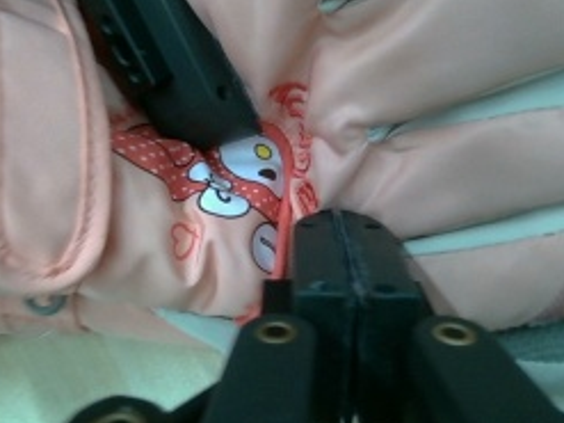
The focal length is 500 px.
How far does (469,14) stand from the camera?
0.075 metres

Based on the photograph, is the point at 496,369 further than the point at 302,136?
No

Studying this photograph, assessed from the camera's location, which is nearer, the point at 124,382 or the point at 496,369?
the point at 496,369

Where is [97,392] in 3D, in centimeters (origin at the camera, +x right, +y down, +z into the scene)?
(-4.7, 4.6, 12.6)

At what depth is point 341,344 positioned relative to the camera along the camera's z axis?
0.240 feet

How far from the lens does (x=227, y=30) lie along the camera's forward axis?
0.271 ft

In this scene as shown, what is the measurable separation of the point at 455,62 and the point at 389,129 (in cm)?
1.7

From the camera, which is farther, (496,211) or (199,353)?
(199,353)

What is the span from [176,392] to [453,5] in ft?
0.322

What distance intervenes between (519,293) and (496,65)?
1.59 inches

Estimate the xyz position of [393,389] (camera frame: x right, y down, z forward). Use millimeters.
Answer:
(17, 27, 73)

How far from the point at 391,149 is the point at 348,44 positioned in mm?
20

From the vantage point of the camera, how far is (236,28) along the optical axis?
8.2 centimetres

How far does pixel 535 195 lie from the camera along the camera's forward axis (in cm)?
8.7

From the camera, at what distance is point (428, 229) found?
0.093m

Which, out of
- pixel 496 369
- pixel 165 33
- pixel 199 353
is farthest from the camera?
pixel 199 353

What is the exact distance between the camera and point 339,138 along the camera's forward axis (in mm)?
90

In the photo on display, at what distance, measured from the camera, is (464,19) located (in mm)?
75

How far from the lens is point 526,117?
8.3 centimetres

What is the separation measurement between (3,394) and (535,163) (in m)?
0.136

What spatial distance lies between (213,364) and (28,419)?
53 millimetres

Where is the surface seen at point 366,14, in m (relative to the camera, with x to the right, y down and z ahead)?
(0.014, -0.032, 0.081)

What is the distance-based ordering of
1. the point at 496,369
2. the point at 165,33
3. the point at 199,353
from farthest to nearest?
the point at 199,353, the point at 165,33, the point at 496,369
